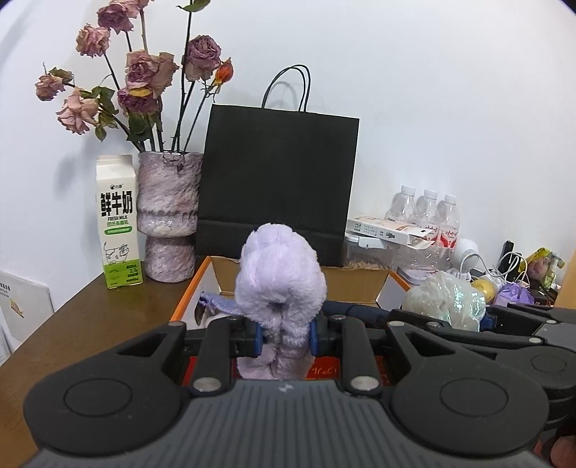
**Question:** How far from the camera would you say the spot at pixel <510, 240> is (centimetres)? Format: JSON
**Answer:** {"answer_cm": 60}

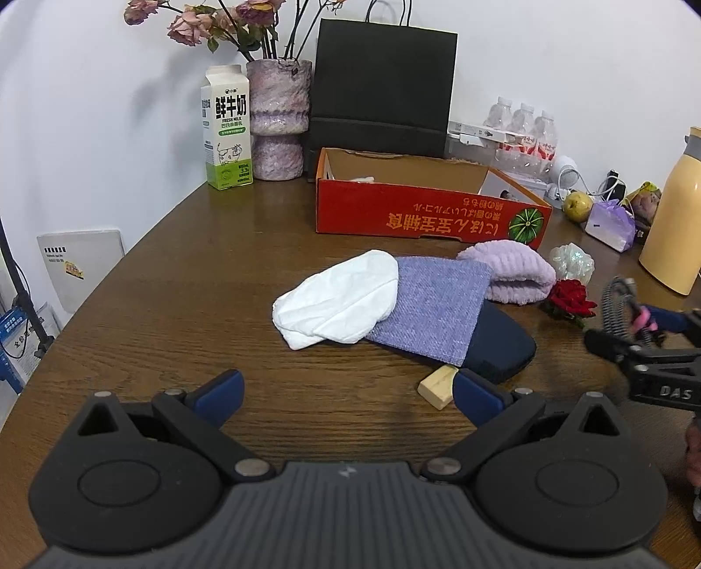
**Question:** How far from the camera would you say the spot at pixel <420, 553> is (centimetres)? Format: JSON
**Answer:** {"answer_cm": 4}

